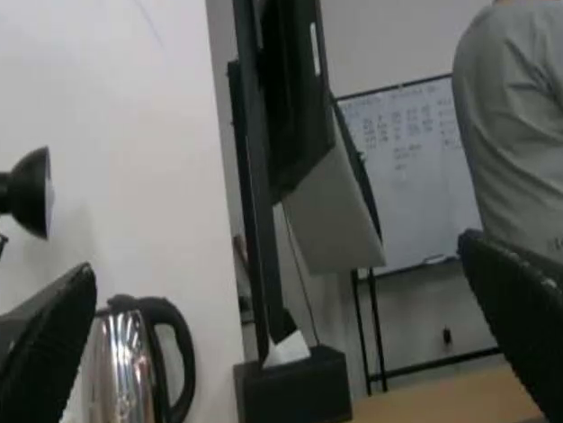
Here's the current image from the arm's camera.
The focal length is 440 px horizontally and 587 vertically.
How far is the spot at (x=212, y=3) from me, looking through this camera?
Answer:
311.7 cm
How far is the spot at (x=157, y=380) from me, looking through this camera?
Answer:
76.6 cm
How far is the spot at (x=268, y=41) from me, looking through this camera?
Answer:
113.2 cm
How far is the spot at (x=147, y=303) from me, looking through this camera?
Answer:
78.8 cm
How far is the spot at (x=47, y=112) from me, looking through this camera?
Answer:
86.2 cm
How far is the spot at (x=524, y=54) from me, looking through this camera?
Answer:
122.7 cm
